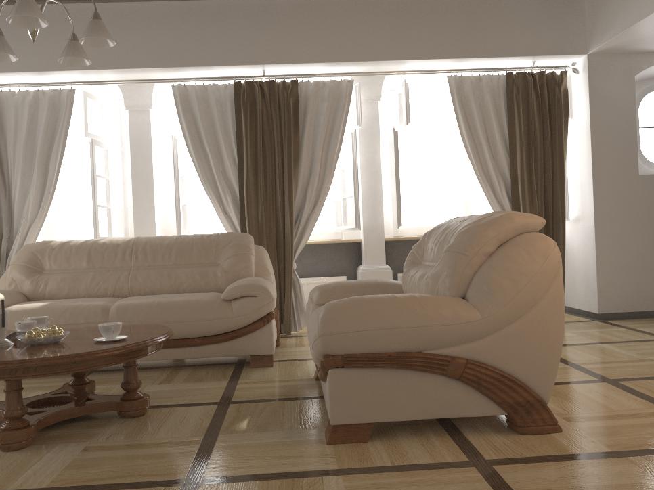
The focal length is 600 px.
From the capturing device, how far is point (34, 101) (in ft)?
16.7

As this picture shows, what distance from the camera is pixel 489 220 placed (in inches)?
102

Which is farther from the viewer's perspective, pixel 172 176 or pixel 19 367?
pixel 172 176

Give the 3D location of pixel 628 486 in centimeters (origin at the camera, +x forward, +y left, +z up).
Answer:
(187, -93, -75)

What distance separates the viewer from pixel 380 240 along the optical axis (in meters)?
5.65

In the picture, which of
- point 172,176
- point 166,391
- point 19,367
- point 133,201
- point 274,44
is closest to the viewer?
point 19,367

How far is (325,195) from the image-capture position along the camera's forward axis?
208 inches

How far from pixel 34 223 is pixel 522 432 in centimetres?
435

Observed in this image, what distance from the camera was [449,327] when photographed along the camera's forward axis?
2358 mm

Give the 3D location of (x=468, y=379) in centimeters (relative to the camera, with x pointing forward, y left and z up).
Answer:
(236, -55, -53)

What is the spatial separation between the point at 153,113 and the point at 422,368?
13.8 feet

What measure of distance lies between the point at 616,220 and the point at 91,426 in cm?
449

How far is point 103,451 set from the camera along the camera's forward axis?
2390 millimetres

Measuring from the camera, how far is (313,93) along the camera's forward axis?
5231mm

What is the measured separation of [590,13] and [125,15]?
12.8 feet

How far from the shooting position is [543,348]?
240 centimetres

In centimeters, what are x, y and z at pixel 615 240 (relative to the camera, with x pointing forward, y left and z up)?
(523, -250, 4)

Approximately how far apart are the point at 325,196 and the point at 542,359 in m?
3.14

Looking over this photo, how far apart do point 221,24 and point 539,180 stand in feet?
10.0

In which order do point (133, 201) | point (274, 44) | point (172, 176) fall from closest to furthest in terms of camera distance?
point (274, 44) → point (133, 201) → point (172, 176)

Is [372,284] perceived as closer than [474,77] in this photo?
Yes

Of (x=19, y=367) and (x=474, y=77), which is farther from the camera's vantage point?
(x=474, y=77)

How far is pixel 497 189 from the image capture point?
17.5ft
